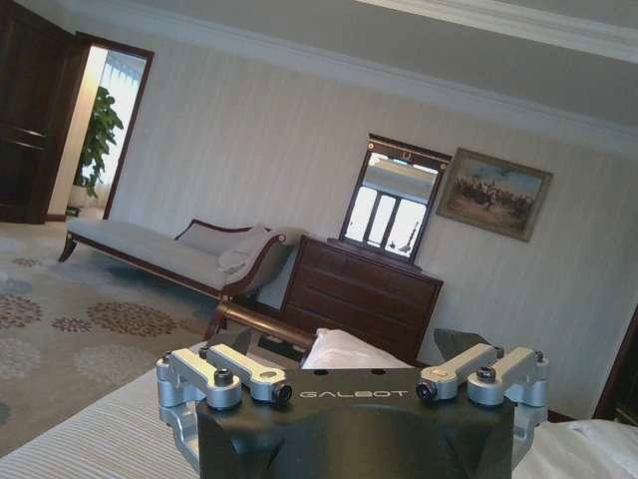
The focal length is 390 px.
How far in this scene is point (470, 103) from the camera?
10.914ft

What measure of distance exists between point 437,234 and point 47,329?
9.425ft

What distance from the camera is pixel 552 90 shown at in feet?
9.443

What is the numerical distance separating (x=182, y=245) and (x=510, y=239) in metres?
2.888

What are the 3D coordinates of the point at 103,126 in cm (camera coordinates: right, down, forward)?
(-254.2, -138.1, 457.6)

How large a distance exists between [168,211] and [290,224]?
1241 mm

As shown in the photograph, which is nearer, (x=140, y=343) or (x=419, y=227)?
(x=140, y=343)

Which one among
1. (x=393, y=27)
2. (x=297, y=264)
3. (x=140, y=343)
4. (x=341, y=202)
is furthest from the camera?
(x=341, y=202)

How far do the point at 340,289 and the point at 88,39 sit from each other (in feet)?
11.742

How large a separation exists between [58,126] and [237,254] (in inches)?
97.75

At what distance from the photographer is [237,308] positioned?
1730 mm

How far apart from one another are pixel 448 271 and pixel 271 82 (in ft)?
7.709

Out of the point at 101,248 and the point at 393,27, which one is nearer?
the point at 393,27

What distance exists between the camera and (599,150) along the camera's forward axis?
3158 mm

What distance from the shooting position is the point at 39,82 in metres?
3.730

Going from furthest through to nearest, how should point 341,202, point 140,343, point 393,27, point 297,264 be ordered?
point 341,202, point 297,264, point 393,27, point 140,343

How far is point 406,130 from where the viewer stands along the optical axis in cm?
343.2

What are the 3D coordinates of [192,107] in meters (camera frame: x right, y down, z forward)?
(-1.228, -1.322, 3.783)

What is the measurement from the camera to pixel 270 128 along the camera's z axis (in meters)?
3.649

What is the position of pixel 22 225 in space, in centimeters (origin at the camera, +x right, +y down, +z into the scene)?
(-299.0, -19.0, 391.7)

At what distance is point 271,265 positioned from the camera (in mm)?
3168

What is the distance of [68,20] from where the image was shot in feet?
13.124

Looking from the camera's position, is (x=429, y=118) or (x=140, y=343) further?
(x=429, y=118)
